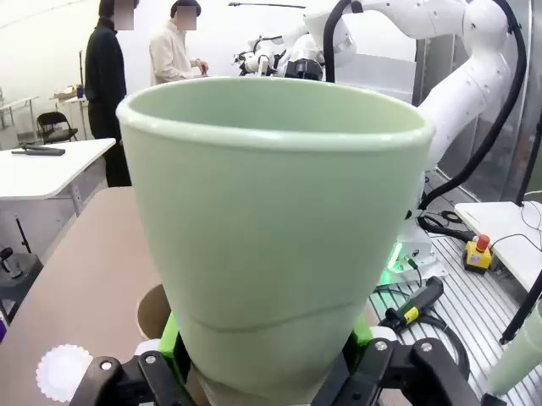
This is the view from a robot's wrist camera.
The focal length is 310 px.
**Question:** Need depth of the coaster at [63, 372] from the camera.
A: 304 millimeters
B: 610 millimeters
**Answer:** A

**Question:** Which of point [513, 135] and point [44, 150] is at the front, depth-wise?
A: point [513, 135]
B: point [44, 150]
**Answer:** B

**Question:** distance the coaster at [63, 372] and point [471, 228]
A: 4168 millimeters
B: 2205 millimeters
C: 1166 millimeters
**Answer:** C

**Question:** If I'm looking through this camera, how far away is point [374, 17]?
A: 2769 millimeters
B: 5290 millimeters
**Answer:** A

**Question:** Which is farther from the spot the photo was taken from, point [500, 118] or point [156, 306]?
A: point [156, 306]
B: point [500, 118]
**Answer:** B

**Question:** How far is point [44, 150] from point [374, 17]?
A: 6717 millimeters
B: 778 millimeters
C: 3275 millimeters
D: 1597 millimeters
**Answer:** C

